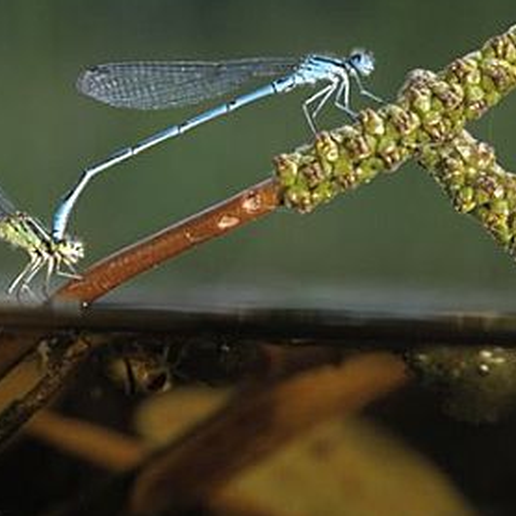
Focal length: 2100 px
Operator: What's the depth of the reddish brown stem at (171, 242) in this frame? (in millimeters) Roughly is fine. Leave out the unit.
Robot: 166
